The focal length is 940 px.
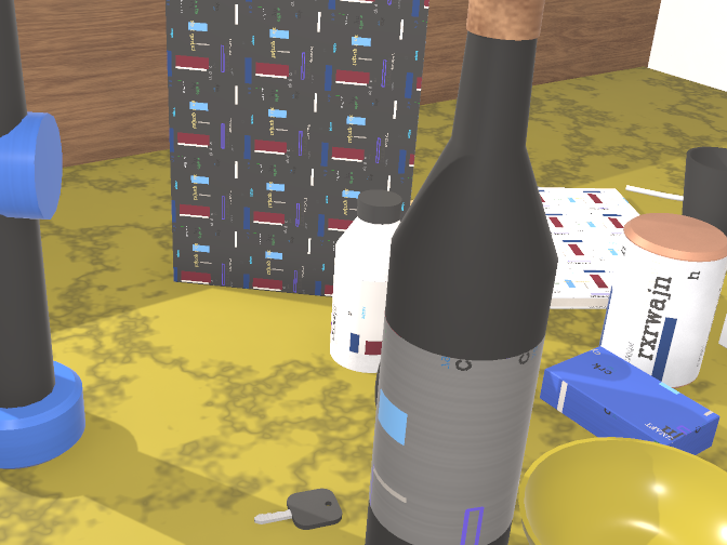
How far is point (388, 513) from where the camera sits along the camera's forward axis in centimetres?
46.4

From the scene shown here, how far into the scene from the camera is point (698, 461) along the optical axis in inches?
21.00

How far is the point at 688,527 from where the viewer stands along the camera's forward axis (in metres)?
0.527

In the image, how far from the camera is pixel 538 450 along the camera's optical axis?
599 mm

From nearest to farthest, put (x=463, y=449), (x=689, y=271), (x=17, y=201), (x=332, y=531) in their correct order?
1. (x=463, y=449)
2. (x=17, y=201)
3. (x=332, y=531)
4. (x=689, y=271)

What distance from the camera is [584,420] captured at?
2.036 ft

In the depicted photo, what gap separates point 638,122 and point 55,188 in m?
0.921

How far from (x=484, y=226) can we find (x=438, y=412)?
90 millimetres

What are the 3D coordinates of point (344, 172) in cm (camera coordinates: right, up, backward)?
(-1.4, 7.6, -71.3)

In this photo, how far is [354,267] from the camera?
2.080ft

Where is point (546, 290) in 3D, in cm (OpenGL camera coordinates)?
(8.0, -0.8, -41.0)

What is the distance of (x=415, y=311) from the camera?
16.10 inches

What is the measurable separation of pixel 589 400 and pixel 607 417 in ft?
0.055

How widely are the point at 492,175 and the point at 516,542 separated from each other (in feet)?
0.774

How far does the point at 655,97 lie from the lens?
53.83 inches

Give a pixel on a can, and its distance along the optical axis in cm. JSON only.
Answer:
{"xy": [665, 294], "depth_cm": 63.4}

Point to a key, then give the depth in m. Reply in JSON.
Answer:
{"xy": [307, 510], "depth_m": 0.531}

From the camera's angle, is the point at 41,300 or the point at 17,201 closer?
the point at 17,201

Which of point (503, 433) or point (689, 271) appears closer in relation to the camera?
point (503, 433)
